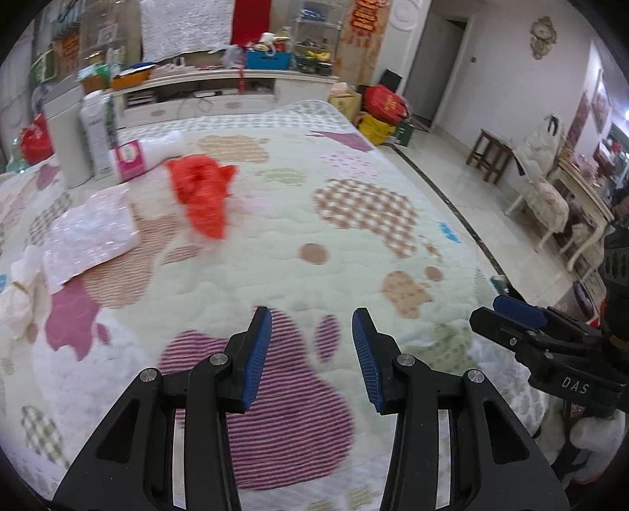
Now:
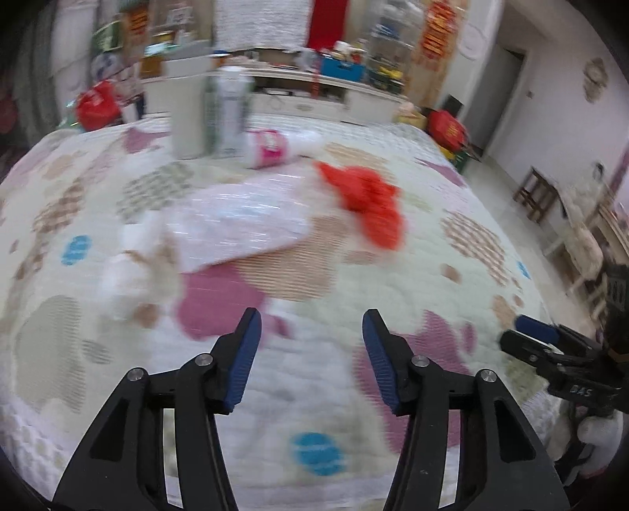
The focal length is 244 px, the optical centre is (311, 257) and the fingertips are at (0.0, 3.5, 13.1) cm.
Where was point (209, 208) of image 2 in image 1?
[61, 233]
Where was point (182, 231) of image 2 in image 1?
[47, 257]
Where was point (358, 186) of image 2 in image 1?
[184, 177]
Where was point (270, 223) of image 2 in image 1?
[100, 236]
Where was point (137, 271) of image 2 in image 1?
[20, 297]
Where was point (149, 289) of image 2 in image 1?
[29, 311]
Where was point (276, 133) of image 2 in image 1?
[136, 143]
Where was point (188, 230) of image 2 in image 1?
[51, 256]
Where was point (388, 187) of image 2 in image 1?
[221, 169]
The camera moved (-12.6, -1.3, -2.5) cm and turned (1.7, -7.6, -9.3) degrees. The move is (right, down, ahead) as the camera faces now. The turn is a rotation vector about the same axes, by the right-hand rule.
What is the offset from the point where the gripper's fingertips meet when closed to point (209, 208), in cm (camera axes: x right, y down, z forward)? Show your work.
Same point in image 1: (61, 233)
Lens distortion: too large to triangulate
Depth ≈ 19.2 cm
Right of the camera ≈ -8.7 cm
Down from the camera ≈ -4.2 cm
Offset = (right, down, depth) - fingertips = (-8.7, -4.2, 19.2) - (0.0, 3.5, 13.1) = (-8.7, -7.7, 6.1) cm
If I closed now, would that point be between the fingertips? no
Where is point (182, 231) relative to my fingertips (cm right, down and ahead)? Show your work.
Same point in image 1: (47, 257)
Lens distortion: too large to triangulate
Depth ≈ 18.9 cm
Right of the camera ≈ -11.2 cm
Down from the camera ≈ -2.3 cm
Offset = (right, down, depth) - fingertips = (-11.2, -2.3, 18.9) - (0.0, 3.5, 13.1) = (-11.2, -5.8, 5.8) cm
If I closed now, would that point be between the fingertips? no
